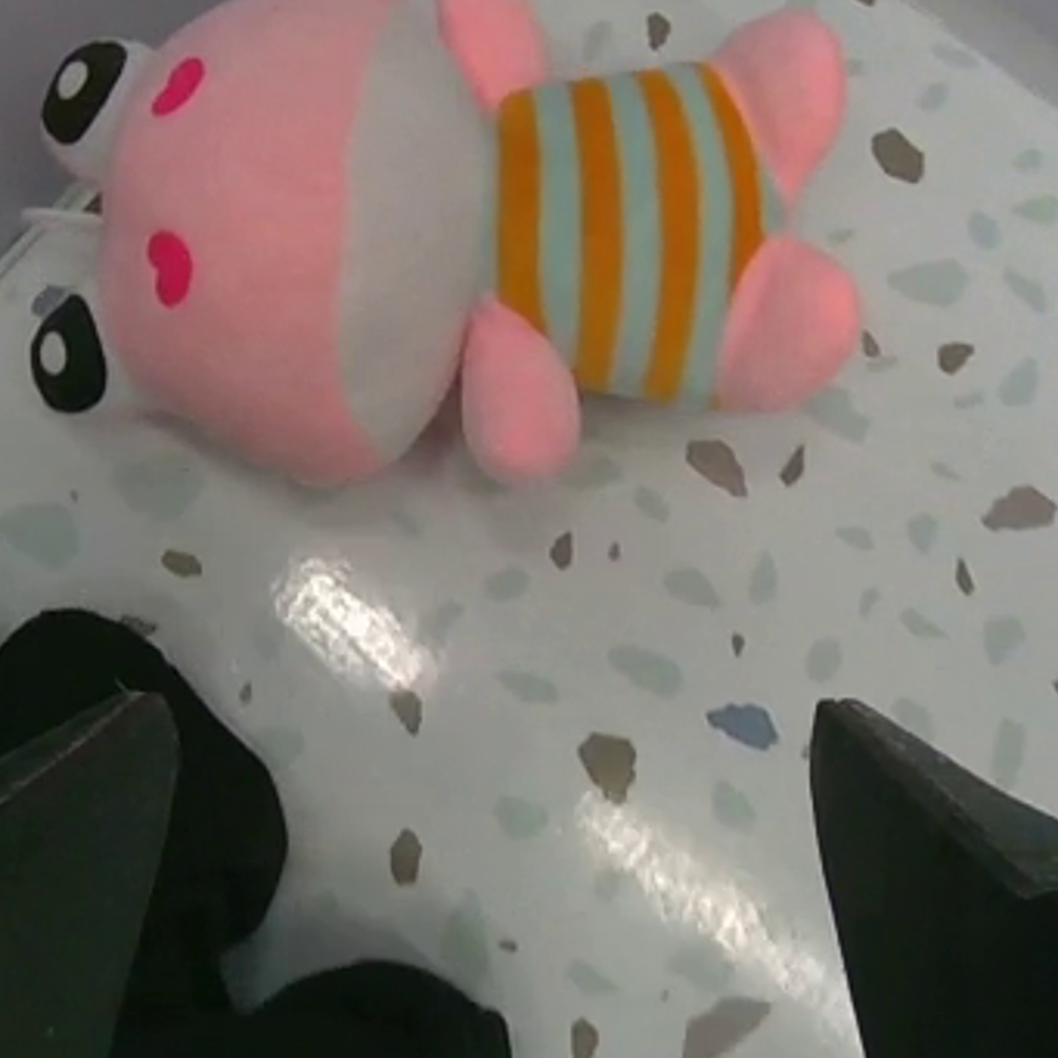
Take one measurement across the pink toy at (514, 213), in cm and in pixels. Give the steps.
True size ≈ 17.2 cm
Endpoints: (97, 279), (814, 167)
Apparent size = √((814 − 97)² + (279 − 167)²) = 726 px
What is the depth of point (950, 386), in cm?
35.3
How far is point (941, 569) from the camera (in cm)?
34.2
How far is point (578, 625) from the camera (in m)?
0.329
